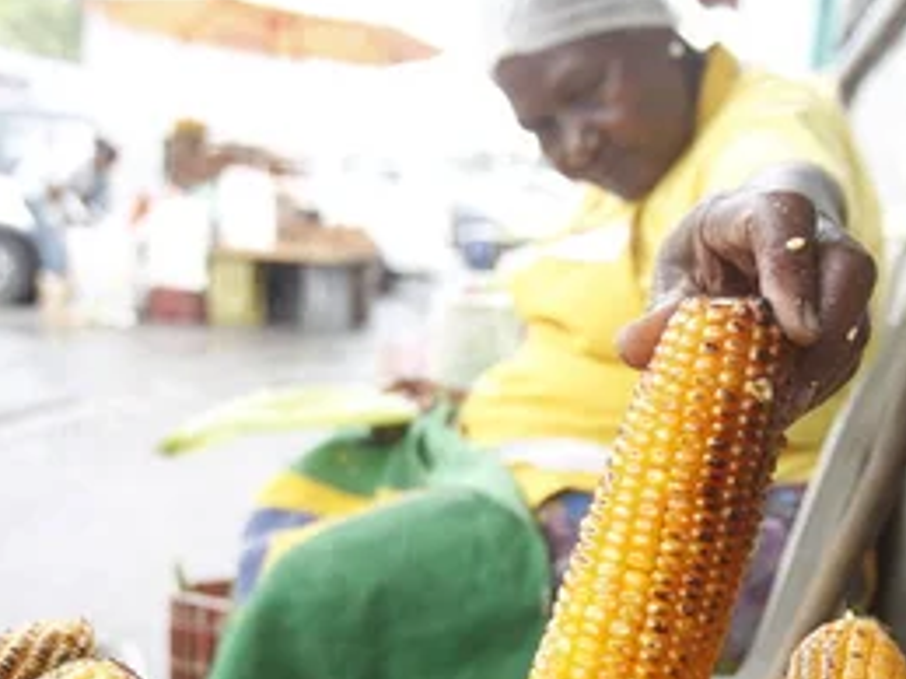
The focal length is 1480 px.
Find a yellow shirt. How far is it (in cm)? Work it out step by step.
Pixel: (617, 281)
Opposite edges: (501, 453), (813, 85)
Apparent size = √((813 − 501)² + (453 − 85)²) = 482 px
True size ≈ 56.8 cm
Distance from the camera = focal length × true size / apparent size = 1480 × 56.8 / 482 = 174.4 cm
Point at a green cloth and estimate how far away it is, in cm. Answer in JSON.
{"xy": [390, 593], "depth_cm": 157.7}
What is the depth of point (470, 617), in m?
1.599
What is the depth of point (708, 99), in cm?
174.5
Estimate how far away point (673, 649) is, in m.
0.930
